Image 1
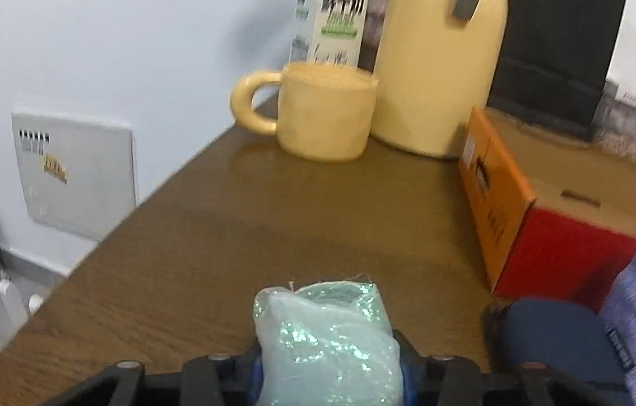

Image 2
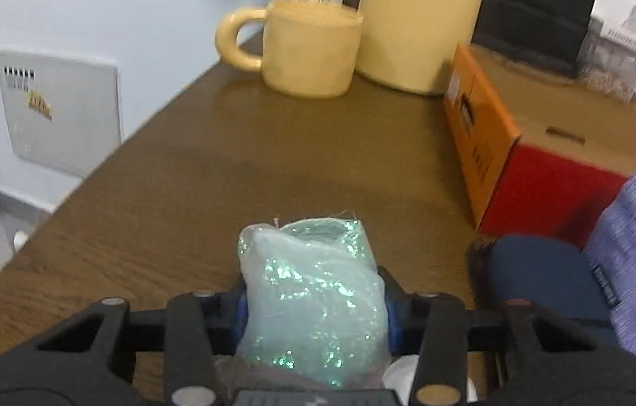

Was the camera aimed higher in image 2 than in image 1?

no

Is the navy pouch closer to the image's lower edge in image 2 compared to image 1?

no

